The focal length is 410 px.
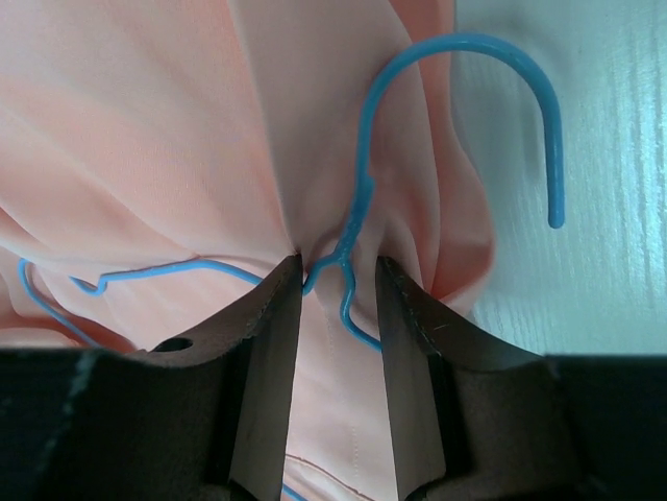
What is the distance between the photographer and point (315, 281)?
0.157 m

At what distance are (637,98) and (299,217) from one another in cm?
11.4

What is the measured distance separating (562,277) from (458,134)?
0.209 ft

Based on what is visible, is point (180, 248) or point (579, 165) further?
point (180, 248)

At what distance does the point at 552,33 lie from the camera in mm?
113

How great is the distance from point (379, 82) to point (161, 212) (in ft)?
0.352

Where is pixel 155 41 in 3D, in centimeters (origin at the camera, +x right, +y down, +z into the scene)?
(-6.8, -6.6, 13.9)

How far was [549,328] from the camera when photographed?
148 mm

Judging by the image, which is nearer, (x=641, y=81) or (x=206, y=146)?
(x=641, y=81)

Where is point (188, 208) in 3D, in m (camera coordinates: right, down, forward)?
(-0.067, -0.009, 0.165)

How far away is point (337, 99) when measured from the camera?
0.132 metres

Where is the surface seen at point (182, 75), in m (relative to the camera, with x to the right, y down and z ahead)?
(-0.060, -0.056, 0.145)

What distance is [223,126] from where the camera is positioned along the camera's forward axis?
152mm

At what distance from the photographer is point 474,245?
0.148 m

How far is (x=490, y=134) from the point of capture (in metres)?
0.130

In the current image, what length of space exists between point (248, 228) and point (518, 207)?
0.340 feet

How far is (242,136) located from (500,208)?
0.099 meters

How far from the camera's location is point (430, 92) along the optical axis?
0.131 metres

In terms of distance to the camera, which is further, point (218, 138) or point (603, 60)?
point (218, 138)

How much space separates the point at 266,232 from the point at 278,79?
0.059 meters

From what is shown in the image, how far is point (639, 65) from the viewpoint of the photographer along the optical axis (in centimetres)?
10.9
